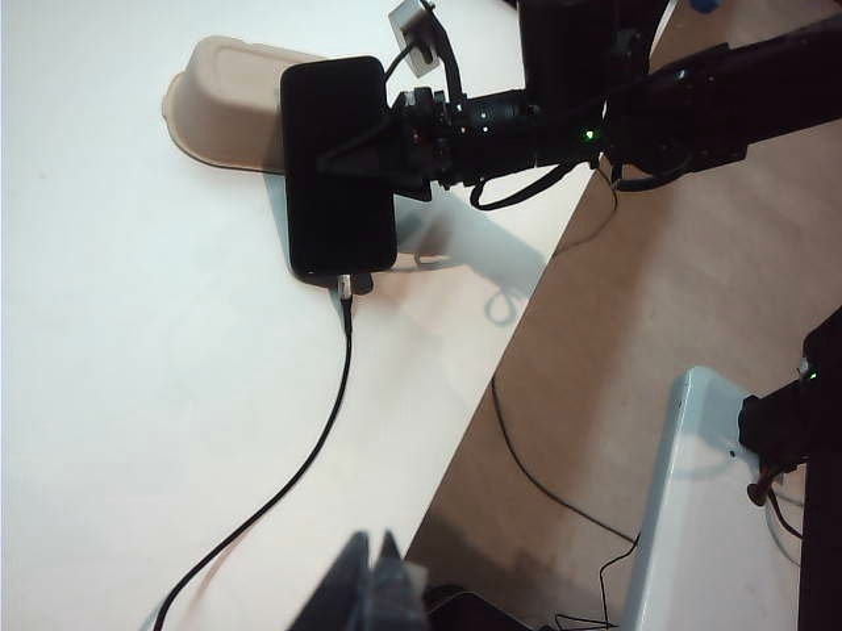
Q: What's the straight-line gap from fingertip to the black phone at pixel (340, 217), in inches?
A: 14.7 inches.
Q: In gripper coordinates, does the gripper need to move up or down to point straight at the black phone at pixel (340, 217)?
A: Down.
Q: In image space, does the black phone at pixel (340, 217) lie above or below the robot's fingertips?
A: Above.
